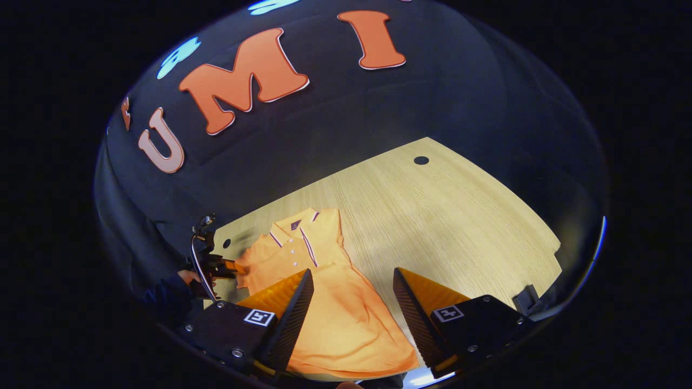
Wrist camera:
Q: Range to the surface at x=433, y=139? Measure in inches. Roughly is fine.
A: 24 inches
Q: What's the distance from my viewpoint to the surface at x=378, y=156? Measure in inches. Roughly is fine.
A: 25 inches
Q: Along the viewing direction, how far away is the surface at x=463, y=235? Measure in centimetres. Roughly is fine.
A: 29 centimetres
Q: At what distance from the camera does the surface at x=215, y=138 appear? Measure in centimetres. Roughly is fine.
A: 40 centimetres
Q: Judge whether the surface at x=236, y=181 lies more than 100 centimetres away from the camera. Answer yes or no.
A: no
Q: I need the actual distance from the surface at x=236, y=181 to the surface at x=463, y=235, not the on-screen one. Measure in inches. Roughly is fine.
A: 28 inches
